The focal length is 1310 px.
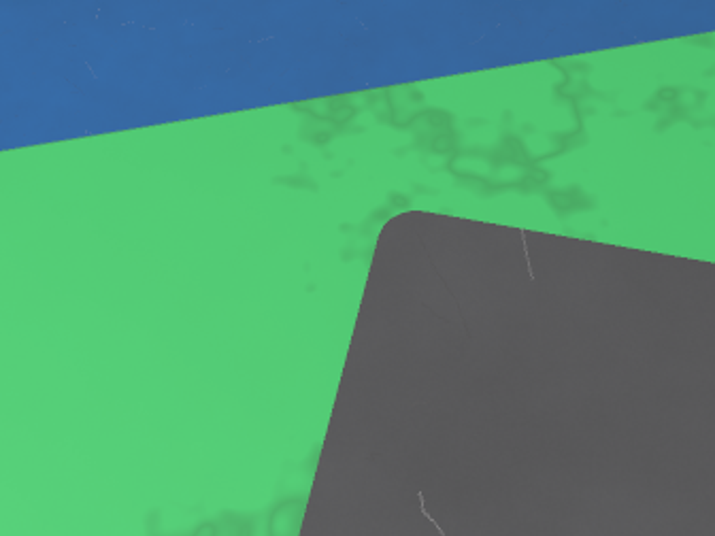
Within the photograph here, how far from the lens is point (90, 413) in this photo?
0.294 meters

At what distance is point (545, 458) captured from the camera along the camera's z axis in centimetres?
28.4

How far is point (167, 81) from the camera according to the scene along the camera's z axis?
1.508 meters

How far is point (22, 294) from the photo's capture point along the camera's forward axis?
310mm

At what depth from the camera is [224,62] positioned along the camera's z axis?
1.519m
